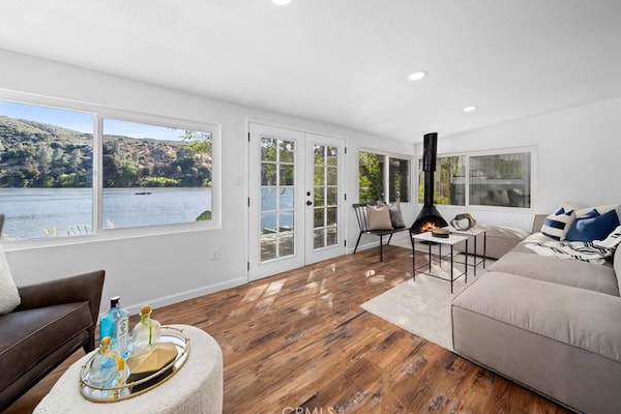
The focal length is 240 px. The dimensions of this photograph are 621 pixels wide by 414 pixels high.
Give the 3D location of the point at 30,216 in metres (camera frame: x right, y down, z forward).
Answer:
(-2.18, 0.07, 1.95)

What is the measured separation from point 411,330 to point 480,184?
3945mm

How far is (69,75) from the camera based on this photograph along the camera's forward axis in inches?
78.0

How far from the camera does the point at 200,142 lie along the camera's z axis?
8.79 ft

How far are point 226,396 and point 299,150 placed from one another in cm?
278

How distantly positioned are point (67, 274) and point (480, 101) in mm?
4720

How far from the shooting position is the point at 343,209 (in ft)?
13.6

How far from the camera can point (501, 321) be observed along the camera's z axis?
4.89ft

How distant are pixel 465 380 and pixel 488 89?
2.90 meters

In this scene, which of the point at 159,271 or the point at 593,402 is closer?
the point at 593,402

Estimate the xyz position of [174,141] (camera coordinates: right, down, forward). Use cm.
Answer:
(-140, -68, 253)

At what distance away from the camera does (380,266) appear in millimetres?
3567

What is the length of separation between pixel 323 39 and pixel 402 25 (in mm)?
535

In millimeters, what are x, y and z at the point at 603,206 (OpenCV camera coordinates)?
(3856, -12, 3160)

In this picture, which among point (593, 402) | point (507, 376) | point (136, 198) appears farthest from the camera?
point (136, 198)

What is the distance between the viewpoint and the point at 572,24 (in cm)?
165

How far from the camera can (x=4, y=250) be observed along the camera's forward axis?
1.84m

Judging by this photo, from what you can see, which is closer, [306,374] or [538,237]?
[306,374]

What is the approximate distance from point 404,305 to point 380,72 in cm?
224

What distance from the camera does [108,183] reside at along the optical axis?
7.25 ft

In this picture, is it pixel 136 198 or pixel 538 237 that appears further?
pixel 538 237

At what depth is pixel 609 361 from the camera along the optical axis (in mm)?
1172

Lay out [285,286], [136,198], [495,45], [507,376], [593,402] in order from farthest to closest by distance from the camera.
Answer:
[285,286], [136,198], [495,45], [507,376], [593,402]
